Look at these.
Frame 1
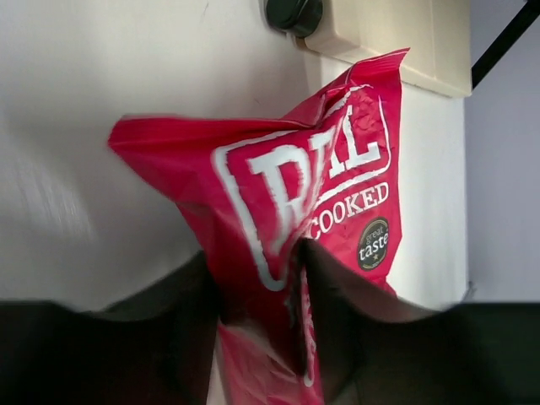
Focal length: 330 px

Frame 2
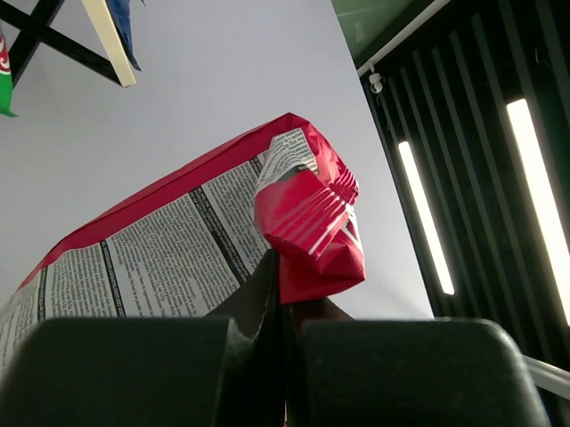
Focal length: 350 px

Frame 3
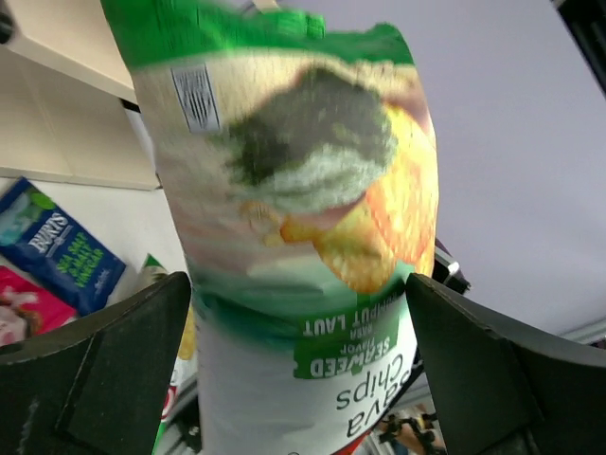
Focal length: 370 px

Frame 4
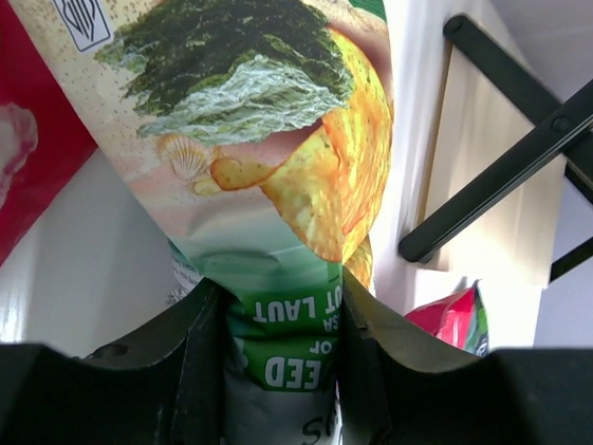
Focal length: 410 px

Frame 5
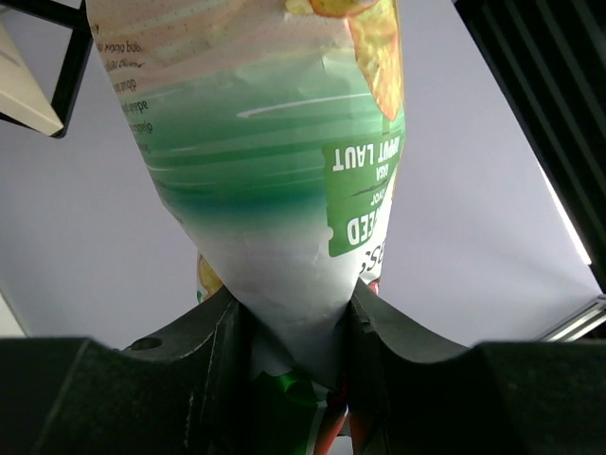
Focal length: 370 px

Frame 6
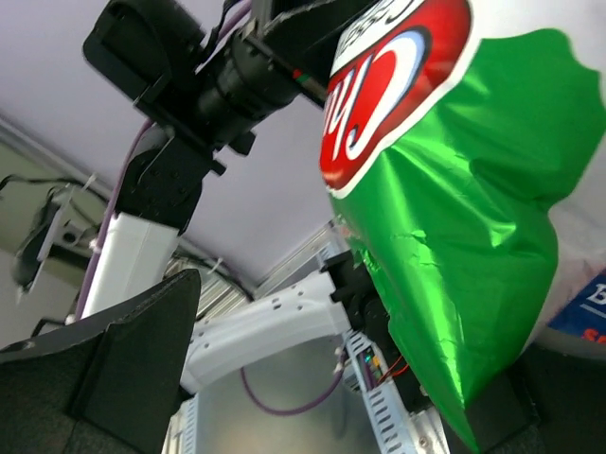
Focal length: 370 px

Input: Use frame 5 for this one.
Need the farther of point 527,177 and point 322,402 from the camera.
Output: Point 527,177 is further away.
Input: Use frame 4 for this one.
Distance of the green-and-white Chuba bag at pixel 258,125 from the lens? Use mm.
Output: It's roughly 99 millimeters from the lens.
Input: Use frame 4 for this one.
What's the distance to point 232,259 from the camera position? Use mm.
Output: The depth is 105 millimeters.
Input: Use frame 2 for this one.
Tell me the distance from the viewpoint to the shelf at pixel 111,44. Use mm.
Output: Roughly 430 millimeters.
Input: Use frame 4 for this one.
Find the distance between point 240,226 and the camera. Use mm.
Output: It's 100 millimeters away.
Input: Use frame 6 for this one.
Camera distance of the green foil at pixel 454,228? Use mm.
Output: Estimated at 71 millimeters.
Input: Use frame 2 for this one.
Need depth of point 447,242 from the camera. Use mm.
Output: Its depth is about 2374 millimeters.
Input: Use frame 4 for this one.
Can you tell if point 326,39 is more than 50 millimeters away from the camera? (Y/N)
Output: Y
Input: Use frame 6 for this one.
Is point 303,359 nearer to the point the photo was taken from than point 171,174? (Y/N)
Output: N
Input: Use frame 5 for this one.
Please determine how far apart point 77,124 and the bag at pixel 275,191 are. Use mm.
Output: About 717 millimeters.
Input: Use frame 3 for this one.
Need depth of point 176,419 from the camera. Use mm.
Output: Close to 583 millimeters.
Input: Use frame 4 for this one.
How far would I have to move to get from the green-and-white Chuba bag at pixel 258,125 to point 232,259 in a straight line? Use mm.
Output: Straight line: 34 millimeters.
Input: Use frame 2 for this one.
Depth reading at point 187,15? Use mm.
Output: Around 743 millimeters.
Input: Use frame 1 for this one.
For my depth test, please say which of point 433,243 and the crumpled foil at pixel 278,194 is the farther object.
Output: Point 433,243 is more distant.
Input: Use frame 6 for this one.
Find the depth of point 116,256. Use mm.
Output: 301 millimeters or so.
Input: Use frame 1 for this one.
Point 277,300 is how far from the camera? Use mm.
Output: I'd say 105 millimeters.
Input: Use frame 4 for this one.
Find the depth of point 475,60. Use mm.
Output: Depth: 377 millimeters.
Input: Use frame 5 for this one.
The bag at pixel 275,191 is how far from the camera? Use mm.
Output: 88 millimeters.
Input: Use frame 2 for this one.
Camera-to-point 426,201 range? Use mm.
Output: The depth is 2435 millimeters.
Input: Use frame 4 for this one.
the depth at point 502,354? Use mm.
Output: About 39 millimeters from the camera.
